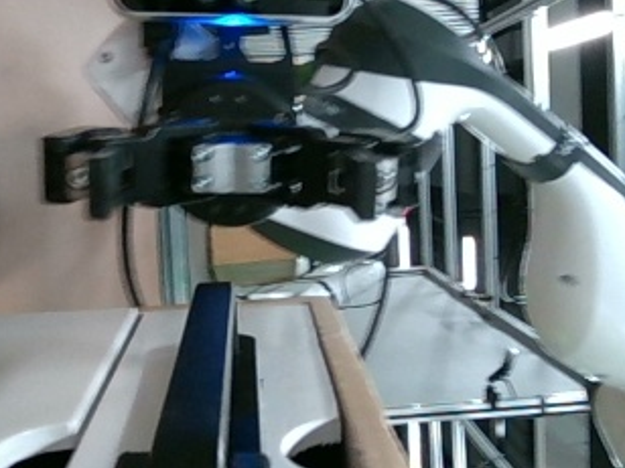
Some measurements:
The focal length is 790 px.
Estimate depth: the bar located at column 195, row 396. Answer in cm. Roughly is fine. 17
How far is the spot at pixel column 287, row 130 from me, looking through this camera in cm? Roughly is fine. 39
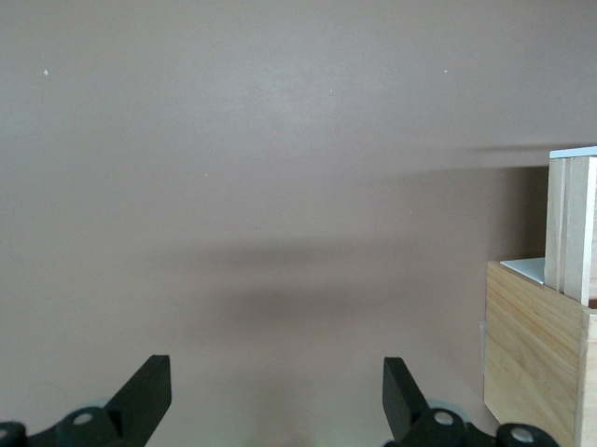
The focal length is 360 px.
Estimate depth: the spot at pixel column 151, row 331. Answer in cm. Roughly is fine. 58
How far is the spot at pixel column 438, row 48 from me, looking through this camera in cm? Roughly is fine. 51
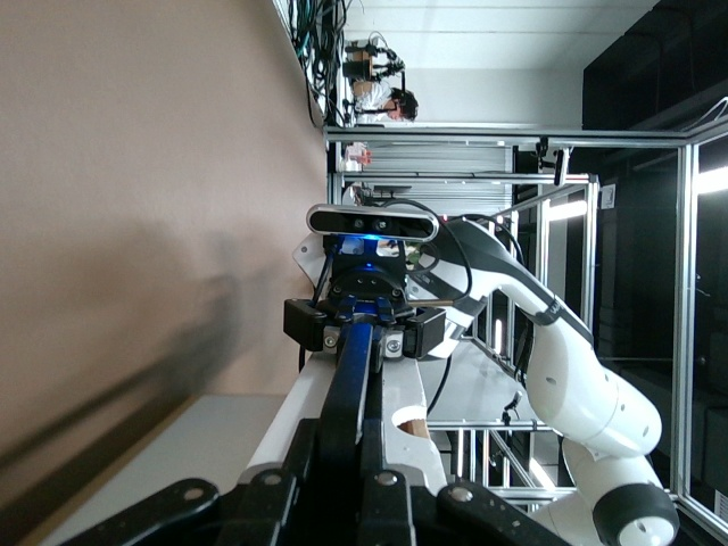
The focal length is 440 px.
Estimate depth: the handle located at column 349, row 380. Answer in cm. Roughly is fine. 17
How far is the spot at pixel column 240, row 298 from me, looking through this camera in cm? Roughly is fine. 54
